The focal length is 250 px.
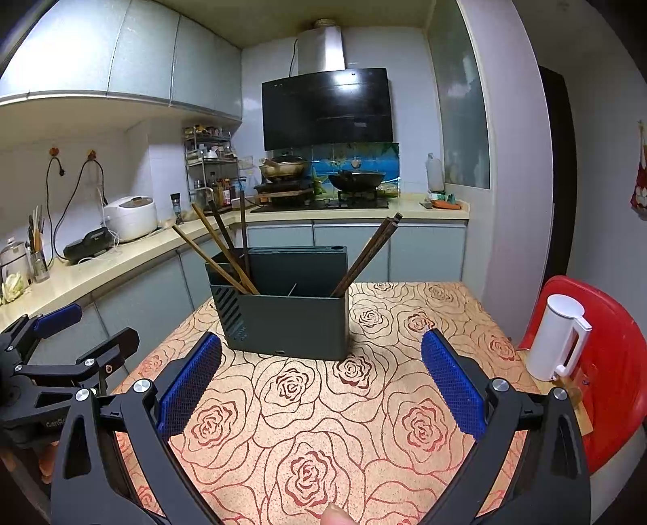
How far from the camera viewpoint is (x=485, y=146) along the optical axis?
2.396 ft

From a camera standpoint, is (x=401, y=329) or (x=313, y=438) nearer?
(x=313, y=438)

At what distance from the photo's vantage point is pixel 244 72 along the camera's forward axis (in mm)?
1442

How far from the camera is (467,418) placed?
0.206ft

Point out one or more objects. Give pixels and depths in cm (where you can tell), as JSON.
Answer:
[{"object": "red chair", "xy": [607, 364]}, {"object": "dark grey utensil holder", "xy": [295, 323], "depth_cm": 35.0}, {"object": "rose-patterned tablecloth", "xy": [324, 424], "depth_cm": 25.3}, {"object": "white kettle", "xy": [556, 337]}]

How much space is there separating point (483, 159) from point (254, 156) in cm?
150.1

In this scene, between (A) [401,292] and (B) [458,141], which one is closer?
(A) [401,292]

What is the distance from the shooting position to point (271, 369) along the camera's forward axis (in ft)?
1.162

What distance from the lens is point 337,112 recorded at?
4.428 ft

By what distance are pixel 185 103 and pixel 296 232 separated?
38.81 inches

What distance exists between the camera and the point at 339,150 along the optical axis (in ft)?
5.075

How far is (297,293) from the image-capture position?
382mm

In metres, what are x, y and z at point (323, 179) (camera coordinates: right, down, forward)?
(0.012, -0.586, 1.642)

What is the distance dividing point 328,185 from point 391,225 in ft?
4.881

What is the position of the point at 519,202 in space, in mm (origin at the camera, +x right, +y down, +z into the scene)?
(736, -234, 689)

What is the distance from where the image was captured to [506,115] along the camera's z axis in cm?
59.0

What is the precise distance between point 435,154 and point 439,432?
163.2 centimetres

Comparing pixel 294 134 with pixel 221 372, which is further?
pixel 294 134
